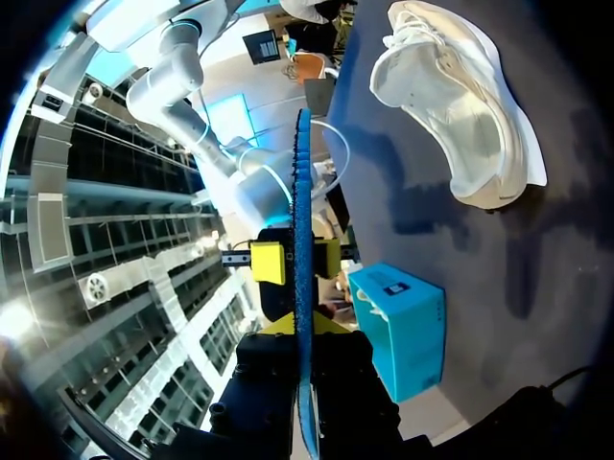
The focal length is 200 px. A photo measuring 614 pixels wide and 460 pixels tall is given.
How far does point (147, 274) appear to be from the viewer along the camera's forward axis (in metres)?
3.932

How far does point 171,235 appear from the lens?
18.368 ft

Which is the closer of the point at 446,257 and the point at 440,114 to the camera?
the point at 440,114

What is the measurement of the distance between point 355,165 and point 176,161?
7374mm

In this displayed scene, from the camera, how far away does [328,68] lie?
1206 mm

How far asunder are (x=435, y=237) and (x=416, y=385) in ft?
1.230

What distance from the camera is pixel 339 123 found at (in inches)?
27.12

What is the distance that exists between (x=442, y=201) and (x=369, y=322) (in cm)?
57.5

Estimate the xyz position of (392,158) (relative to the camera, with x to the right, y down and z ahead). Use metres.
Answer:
(0.205, -0.178, 0.420)

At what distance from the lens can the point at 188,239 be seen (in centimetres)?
641.6

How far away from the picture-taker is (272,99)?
194.3 cm

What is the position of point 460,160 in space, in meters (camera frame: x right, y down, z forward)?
(0.154, -0.073, 0.147)

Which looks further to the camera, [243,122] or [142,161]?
[142,161]

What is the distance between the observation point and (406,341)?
13.27 inches

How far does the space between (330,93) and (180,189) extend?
22.472ft

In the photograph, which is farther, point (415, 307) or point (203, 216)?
point (203, 216)

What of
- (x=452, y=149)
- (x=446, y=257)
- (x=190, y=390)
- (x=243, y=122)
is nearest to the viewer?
(x=452, y=149)

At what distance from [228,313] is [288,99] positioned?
7.020 m

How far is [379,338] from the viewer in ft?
2.232

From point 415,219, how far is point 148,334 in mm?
6110

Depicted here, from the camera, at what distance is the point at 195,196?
6247 mm

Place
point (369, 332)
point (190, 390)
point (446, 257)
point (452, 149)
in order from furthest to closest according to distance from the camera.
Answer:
point (190, 390) > point (369, 332) > point (446, 257) > point (452, 149)

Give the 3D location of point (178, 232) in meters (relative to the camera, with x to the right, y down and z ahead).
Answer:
(-4.277, -0.082, 5.930)
